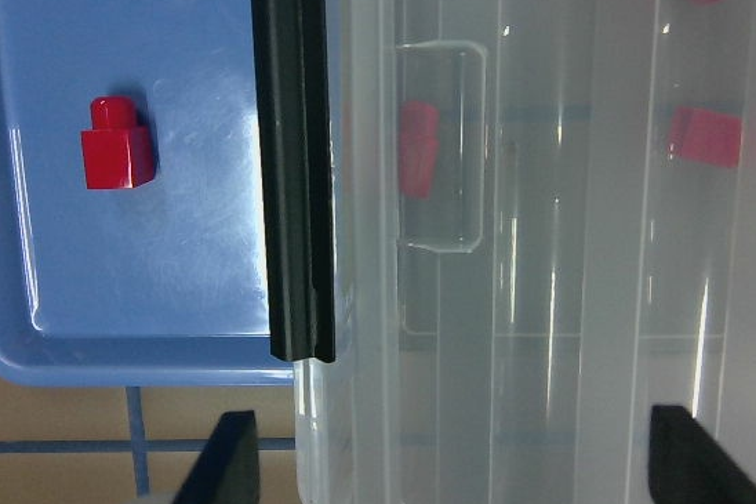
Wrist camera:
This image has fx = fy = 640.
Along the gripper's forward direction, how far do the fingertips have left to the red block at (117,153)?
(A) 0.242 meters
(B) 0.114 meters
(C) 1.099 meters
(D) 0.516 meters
A
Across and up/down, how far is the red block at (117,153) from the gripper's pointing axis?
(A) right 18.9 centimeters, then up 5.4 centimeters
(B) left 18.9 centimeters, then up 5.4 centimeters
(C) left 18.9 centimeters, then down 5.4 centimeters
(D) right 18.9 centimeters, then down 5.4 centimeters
B
